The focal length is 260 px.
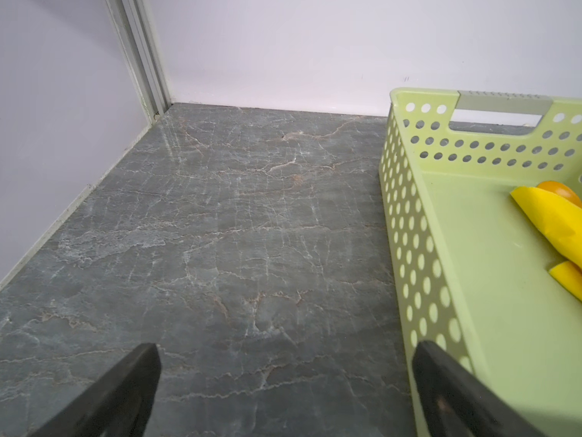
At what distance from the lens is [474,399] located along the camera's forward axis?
6.5cm

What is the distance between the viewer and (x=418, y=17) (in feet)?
1.116

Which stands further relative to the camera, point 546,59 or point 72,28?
point 546,59

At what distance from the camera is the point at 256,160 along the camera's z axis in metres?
0.317

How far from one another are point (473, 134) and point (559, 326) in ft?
0.553

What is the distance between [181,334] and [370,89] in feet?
1.299

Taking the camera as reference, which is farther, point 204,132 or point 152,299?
point 204,132

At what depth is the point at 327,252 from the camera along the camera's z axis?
22.7cm

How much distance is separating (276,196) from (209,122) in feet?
0.620

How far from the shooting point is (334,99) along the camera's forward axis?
41.5 cm

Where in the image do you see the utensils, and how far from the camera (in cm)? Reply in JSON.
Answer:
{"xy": [561, 190], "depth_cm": 24.2}

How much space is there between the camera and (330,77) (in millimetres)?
395

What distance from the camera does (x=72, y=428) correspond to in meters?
0.063

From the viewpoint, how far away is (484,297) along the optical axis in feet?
0.658

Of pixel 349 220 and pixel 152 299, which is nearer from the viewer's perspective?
pixel 152 299

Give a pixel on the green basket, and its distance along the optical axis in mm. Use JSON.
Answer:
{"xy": [406, 223], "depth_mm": 178}

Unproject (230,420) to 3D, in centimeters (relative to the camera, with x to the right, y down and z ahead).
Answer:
(-3.6, 10.9, 15.3)

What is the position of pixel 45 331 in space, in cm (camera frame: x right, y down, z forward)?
(-17.8, 7.6, 18.2)

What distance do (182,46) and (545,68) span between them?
52.1 centimetres
